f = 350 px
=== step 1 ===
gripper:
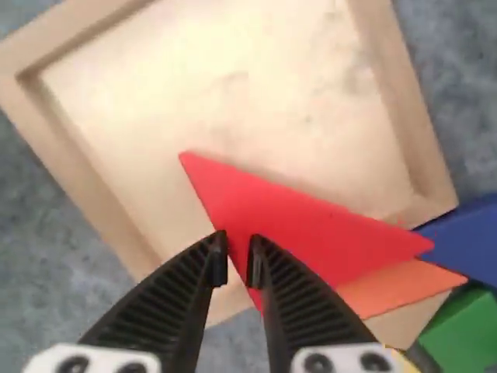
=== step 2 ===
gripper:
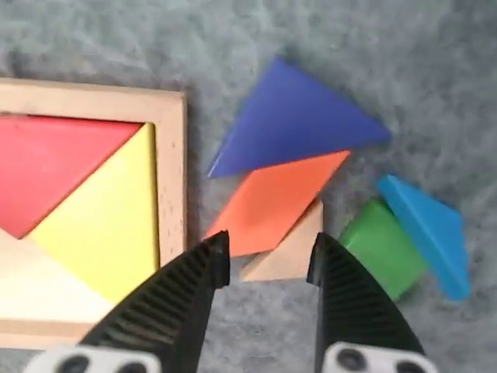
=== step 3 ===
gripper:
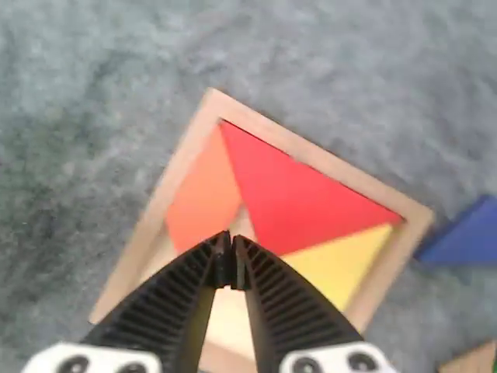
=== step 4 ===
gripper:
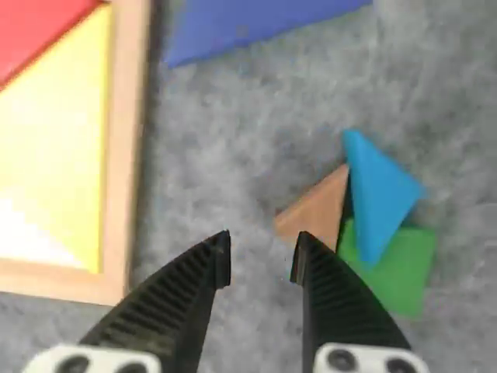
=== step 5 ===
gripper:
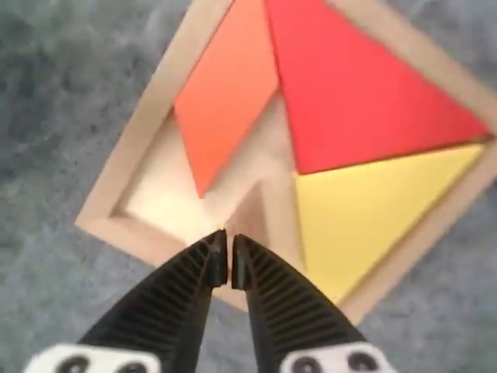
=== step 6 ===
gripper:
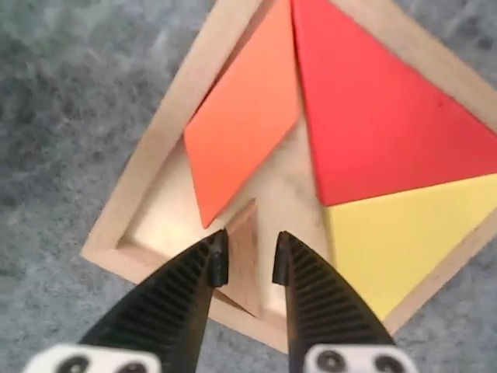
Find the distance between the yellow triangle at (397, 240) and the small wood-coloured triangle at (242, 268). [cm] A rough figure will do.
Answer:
It's about 6 centimeters.
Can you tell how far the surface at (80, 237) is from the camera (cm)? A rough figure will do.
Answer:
It's about 13 centimeters away.
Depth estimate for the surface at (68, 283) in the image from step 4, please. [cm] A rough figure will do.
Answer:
The depth is 14 centimeters.
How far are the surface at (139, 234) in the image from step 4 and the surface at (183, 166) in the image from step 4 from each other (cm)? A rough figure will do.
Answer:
Somewhere around 3 centimeters.
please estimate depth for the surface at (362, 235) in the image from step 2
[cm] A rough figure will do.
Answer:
14 centimeters from the camera.
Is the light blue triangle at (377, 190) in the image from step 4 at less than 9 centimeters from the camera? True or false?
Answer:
False
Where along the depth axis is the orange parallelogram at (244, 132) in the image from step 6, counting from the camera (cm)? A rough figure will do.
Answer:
Around 11 centimeters.
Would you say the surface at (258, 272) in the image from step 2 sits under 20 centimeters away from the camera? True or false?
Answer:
True
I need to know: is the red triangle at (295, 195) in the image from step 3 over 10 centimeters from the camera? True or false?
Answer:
True
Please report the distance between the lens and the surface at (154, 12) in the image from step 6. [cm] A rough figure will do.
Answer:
Approximately 10 centimeters.
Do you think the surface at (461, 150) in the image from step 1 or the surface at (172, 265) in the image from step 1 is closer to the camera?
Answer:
Pretty sure it's the surface at (172, 265) in the image from step 1.
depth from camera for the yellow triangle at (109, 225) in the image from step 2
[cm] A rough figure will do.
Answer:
The depth is 13 centimeters.
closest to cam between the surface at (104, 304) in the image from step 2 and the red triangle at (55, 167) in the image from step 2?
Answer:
Pretty sure it's the red triangle at (55, 167) in the image from step 2.
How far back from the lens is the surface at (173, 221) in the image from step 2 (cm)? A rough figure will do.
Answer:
Around 13 centimeters.
